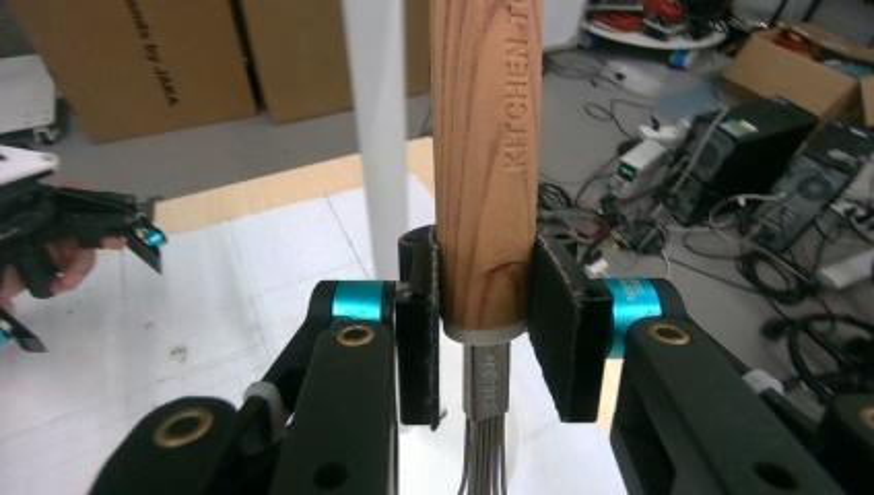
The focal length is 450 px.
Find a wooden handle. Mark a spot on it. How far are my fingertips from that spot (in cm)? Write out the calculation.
Where the fingertips would meet: pixel (471, 273), depth ≈ 11.2 cm
Wooden handle: pixel (487, 56), depth ≈ 8.4 cm
Ahead = object depth - fingertip depth = 8.4 - 11.2 = -2.8 cm
Right of the fingertips ≈ 0.1 cm
Down from the fingertips ≈ -4.2 cm
Total distance = √(ahead² + right² + down²) = √((-2.8)² + 0.1² + (-4.2)²) = 5.0 cm
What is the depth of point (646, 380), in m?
0.062
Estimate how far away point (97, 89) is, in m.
1.552
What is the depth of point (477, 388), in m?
0.101
